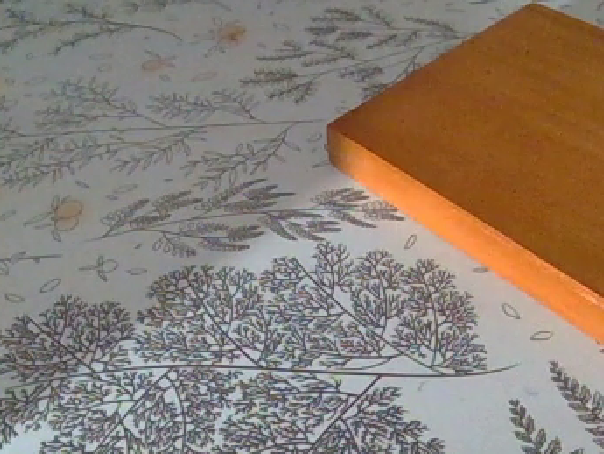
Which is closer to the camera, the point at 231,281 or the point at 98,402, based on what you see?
the point at 98,402

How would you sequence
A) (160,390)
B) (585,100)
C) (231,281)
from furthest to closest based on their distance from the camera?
(585,100), (231,281), (160,390)

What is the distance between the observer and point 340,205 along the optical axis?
248 mm

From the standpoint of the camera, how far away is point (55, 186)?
27.0cm

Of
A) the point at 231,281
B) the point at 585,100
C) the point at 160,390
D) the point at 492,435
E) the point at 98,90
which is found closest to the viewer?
the point at 492,435

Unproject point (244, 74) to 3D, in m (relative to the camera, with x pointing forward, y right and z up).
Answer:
(0.314, -0.026, 0.068)

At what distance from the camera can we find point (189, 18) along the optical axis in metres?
0.356

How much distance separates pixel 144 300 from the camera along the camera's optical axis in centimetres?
22.4

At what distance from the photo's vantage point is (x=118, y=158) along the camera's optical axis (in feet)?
0.915

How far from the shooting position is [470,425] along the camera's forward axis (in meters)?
0.181

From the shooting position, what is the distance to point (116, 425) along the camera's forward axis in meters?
0.191

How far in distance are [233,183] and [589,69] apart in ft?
0.465

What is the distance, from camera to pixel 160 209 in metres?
0.255

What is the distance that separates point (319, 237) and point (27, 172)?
125 mm

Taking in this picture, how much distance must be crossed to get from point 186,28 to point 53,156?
0.105m

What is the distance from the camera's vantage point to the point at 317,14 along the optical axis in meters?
0.348

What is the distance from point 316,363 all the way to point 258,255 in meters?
0.050

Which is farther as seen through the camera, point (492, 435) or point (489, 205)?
point (489, 205)

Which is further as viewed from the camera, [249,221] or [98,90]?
[98,90]

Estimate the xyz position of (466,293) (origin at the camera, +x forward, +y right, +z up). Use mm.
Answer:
(213, 52, -21)

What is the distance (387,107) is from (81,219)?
0.394ft

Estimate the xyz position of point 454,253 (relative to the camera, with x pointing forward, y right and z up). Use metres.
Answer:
(0.226, 0.051, -0.009)

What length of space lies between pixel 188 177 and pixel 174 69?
80 mm
